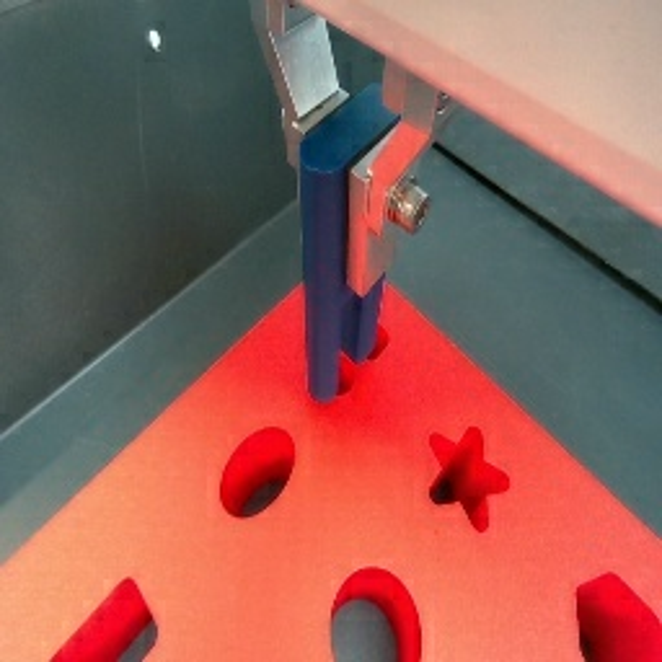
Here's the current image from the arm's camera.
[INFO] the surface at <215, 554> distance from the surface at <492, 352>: 8.0 inches
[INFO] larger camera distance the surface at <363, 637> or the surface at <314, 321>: the surface at <363, 637>
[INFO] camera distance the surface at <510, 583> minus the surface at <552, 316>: -5.1 inches
